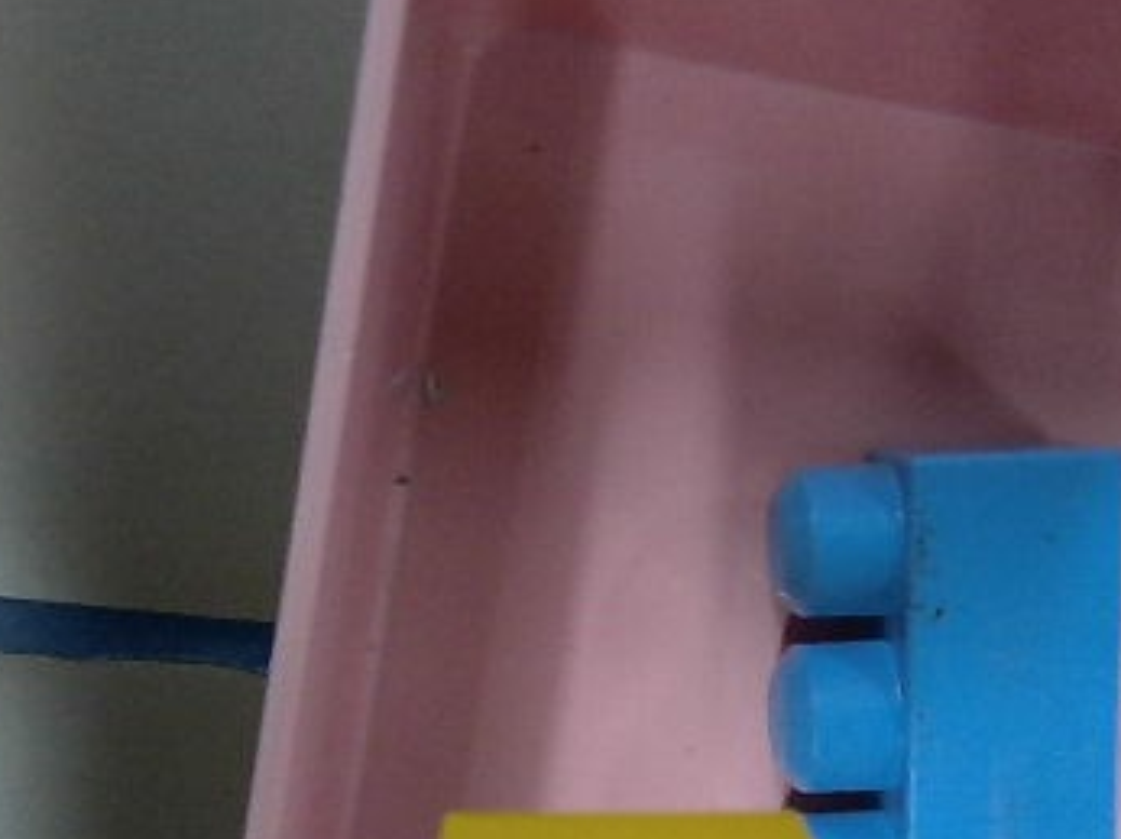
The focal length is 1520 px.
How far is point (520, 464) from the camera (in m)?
0.28
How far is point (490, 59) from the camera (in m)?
0.26
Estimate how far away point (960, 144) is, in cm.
27.3
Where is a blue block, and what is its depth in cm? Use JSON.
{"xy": [967, 717], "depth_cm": 26.1}
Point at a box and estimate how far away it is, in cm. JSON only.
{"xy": [788, 144], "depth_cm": 26.8}
